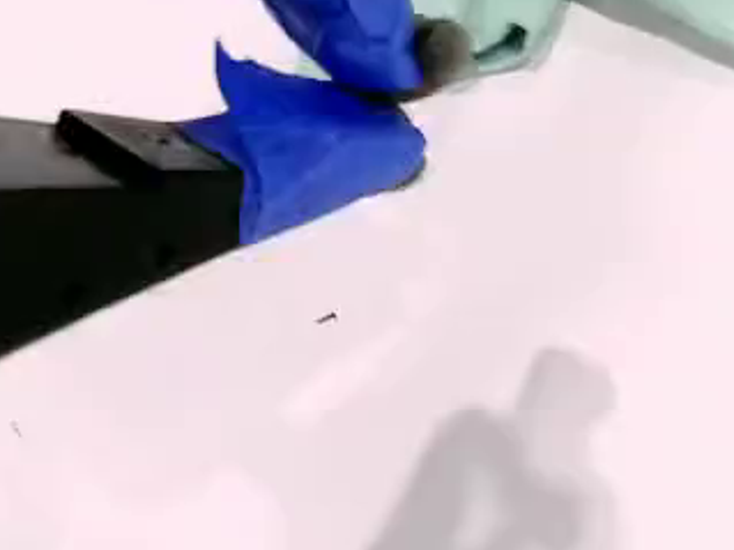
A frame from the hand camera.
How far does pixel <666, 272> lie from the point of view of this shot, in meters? roughly 0.160 meters
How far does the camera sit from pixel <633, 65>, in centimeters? roughly 17.4 centimeters
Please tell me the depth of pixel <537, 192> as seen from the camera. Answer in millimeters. roughly 181 millimeters
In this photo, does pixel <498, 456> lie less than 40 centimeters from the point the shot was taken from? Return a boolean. true
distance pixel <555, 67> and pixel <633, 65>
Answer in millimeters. roughly 18 millimeters
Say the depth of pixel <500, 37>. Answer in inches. roughly 7.4 inches
